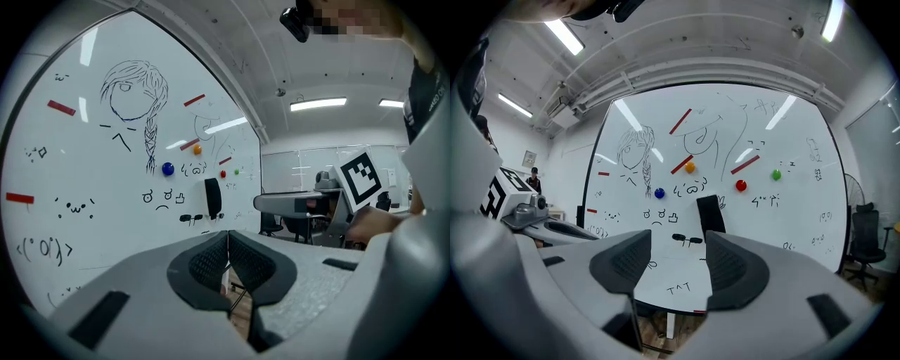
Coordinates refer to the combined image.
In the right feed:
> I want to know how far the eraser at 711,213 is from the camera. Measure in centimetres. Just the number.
23.2
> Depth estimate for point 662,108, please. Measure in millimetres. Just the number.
379
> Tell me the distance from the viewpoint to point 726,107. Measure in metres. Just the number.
0.325
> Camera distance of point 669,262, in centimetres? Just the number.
25.3
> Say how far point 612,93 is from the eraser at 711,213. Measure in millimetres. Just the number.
2253
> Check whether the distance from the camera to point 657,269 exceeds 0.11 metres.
Yes
